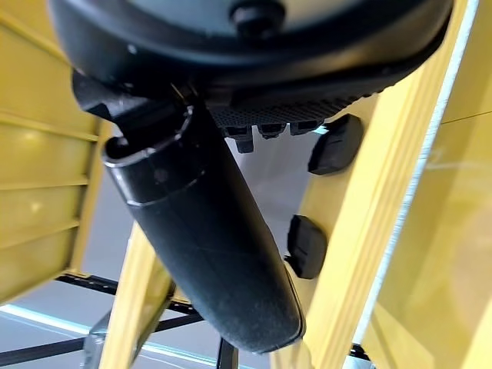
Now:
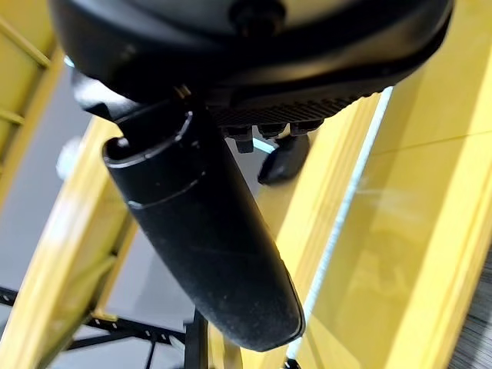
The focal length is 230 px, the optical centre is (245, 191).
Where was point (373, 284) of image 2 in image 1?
[451, 270]
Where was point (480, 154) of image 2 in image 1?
out of view
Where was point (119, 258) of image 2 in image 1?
hidden
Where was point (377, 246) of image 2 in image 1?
[455, 228]
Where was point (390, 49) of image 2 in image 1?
on the gripper
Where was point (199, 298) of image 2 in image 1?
on the gripper
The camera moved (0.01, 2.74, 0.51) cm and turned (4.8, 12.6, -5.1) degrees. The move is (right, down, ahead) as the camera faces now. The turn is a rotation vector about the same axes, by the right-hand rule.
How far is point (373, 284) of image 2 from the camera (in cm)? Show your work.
Same point in image 1: (451, 270)
Lens distortion: small
With the camera's turn undone = (451, 270) rotated by (-4.8, -12.6, 5.1) degrees = (371, 293)
Shift in y = 293 - 284 = 9 px, too small to triangulate
Depth ≈ 61.8 cm
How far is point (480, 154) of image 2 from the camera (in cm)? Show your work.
Same point in image 1: out of view, so can't triangulate
Depth ≈ 50.0 cm
